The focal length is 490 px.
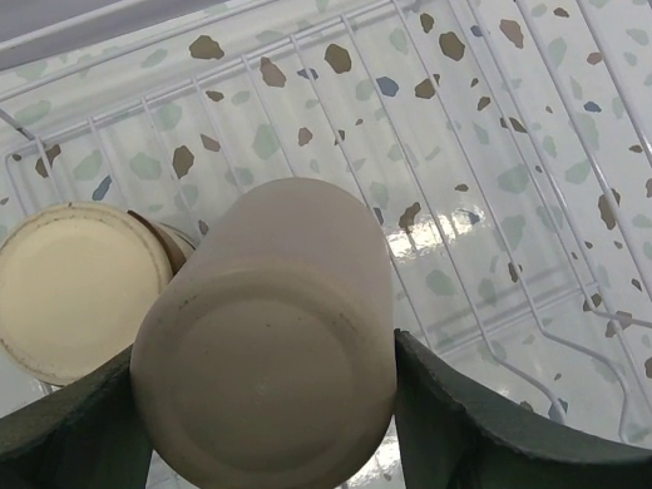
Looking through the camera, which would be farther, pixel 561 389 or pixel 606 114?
pixel 606 114

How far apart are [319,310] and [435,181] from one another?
205mm

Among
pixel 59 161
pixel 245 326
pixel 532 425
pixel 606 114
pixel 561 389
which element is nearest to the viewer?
pixel 532 425

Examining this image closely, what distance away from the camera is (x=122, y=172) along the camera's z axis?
271 millimetres

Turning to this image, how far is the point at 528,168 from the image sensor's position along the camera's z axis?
0.991ft

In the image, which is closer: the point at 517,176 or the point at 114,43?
the point at 114,43

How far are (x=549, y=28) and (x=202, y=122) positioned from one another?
0.22 metres

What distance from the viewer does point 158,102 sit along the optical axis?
10.93 inches

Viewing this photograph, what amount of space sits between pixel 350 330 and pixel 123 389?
0.05 metres

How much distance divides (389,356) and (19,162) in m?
0.25

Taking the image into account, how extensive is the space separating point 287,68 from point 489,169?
5.30 inches

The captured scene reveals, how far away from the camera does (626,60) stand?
1.041 ft

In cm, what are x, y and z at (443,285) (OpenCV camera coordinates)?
(6.8, 2.4, 28.8)

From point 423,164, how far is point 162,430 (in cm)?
22.6

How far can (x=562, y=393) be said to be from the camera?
0.29 metres

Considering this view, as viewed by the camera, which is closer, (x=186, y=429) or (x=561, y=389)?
(x=186, y=429)

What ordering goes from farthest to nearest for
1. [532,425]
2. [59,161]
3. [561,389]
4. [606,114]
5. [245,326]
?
1. [606,114]
2. [561,389]
3. [59,161]
4. [245,326]
5. [532,425]

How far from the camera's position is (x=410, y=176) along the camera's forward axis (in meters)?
0.29

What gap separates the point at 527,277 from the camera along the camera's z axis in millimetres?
295

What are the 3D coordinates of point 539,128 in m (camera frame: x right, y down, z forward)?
(0.131, -0.071, 0.306)

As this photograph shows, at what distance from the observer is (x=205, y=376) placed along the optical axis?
0.11 metres

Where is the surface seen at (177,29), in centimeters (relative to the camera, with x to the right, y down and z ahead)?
(-8.6, -12.5, 28.3)

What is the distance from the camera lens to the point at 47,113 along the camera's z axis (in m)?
0.27
